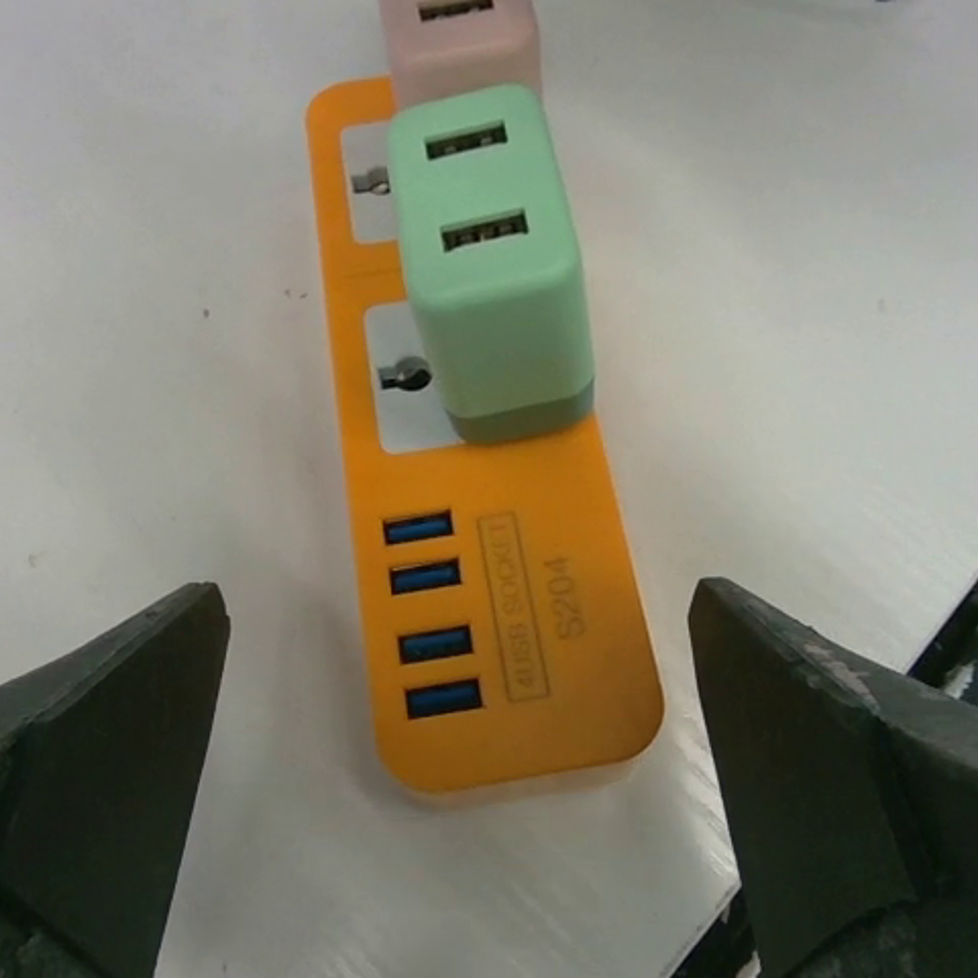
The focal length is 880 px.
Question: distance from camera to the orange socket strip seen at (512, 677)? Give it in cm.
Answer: around 14.7 cm

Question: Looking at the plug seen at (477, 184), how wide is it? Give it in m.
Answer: around 0.025 m

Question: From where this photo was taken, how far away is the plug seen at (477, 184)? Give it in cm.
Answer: around 12.9 cm

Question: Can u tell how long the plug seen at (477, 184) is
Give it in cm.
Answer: around 5.6 cm

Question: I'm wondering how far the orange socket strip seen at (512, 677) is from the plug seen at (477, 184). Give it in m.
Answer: around 0.079 m

